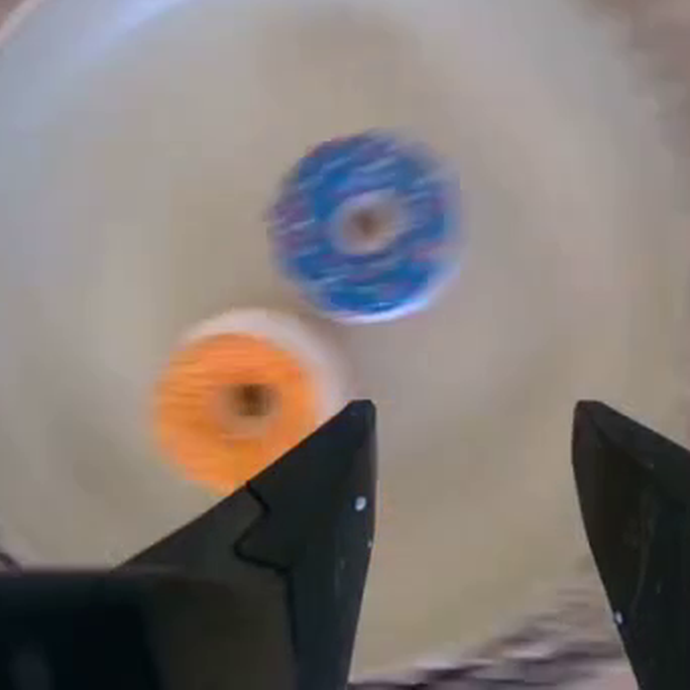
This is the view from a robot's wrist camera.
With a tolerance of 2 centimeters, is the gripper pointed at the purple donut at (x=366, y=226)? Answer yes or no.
no

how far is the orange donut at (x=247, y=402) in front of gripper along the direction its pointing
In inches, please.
roughly 2.4 inches

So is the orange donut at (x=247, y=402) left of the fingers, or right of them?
left

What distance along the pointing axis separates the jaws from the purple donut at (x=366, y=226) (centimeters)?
roughly 7.3 centimeters

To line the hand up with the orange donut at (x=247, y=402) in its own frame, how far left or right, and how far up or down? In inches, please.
left: 2.3 inches, down: 1.0 inches

